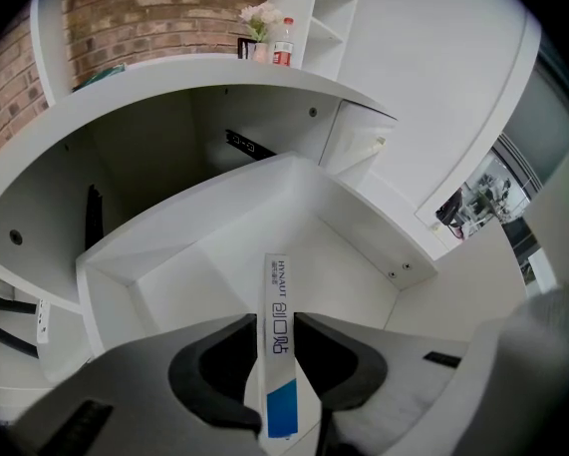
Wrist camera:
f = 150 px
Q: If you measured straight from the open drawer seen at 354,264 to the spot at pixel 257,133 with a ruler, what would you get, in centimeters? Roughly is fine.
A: 34 cm
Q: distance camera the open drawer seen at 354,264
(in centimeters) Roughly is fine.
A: 23 cm
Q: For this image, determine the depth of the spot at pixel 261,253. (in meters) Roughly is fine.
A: 0.21 m
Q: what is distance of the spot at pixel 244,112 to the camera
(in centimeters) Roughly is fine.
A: 30 cm
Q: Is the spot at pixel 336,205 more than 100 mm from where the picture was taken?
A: Yes
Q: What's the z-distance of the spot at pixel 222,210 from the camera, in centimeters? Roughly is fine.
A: 20 cm
